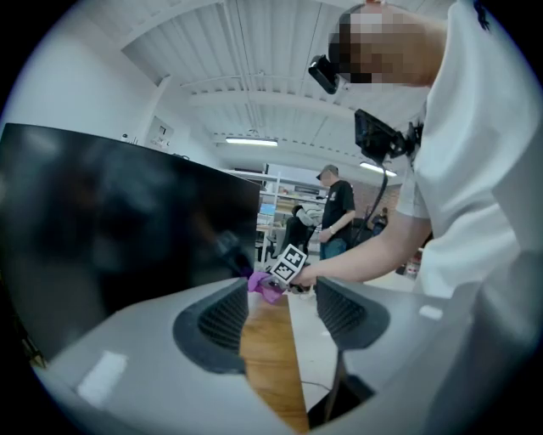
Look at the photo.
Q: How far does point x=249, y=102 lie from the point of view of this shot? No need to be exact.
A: Measured from the camera, point x=249, y=102 is 1.5m away.
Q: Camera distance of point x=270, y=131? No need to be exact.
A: The camera sees point x=270, y=131 at a depth of 2.6m.
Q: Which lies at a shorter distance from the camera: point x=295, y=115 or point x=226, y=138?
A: Looking at point x=295, y=115 and point x=226, y=138, the camera sits closer to point x=295, y=115.
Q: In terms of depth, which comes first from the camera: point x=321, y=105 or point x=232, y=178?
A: Comparing point x=321, y=105 with point x=232, y=178, the nearer to the camera is point x=232, y=178.
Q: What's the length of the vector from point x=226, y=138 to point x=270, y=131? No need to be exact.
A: Point x=226, y=138 and point x=270, y=131 are 1.0m apart.
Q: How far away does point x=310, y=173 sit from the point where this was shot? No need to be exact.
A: In this image, the depth of point x=310, y=173 is roughly 4.1m.
